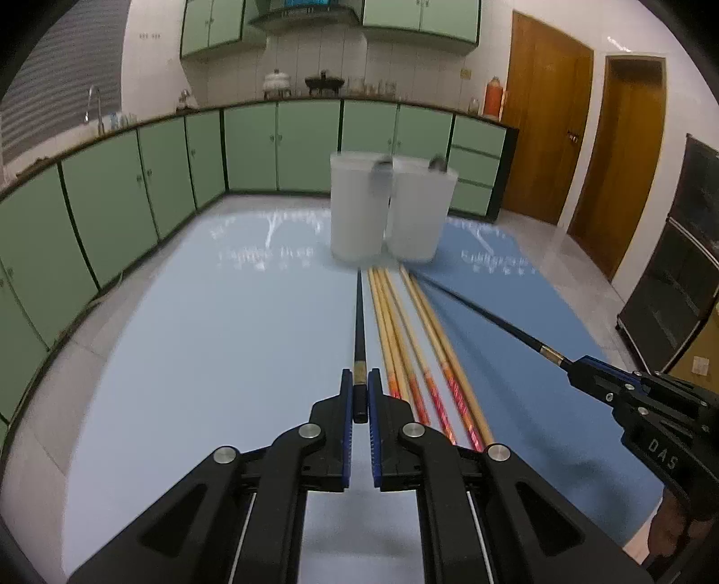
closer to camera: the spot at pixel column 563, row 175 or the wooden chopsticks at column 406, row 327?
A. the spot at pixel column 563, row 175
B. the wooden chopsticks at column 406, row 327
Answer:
B. the wooden chopsticks at column 406, row 327
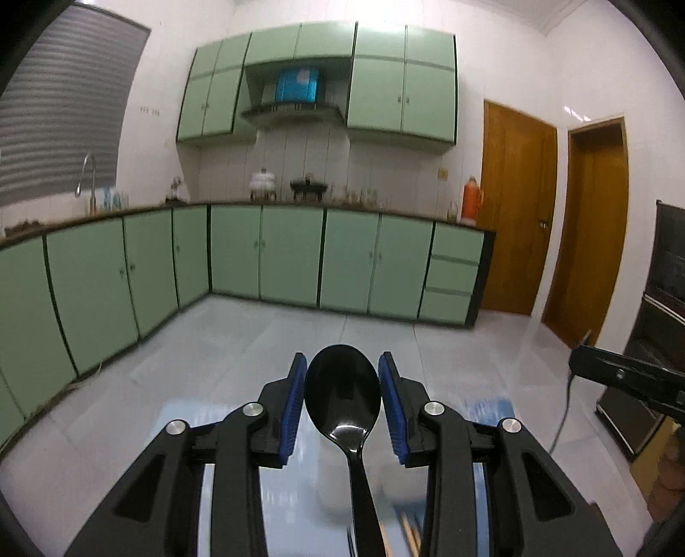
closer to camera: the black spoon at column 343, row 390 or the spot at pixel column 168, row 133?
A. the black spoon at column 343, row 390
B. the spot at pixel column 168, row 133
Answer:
A. the black spoon at column 343, row 390
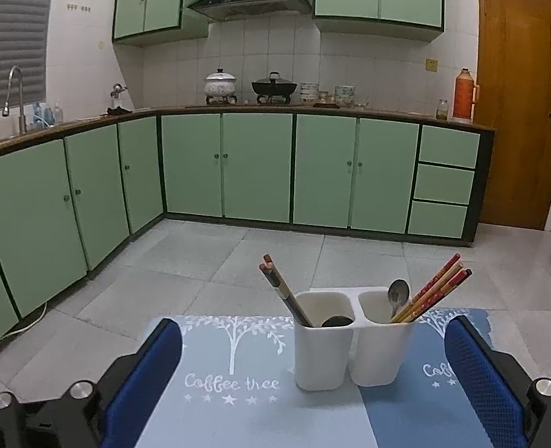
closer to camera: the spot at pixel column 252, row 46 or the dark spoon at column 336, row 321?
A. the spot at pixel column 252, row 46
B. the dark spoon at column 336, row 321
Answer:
B. the dark spoon at column 336, row 321
